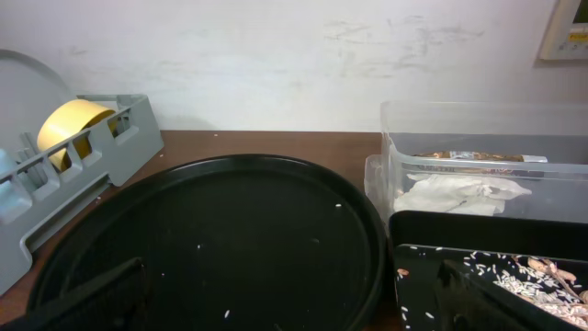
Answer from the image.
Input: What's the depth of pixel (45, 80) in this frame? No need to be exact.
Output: 52 cm
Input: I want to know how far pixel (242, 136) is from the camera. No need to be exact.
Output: 62 cm
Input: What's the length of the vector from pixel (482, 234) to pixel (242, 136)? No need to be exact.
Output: 46 cm
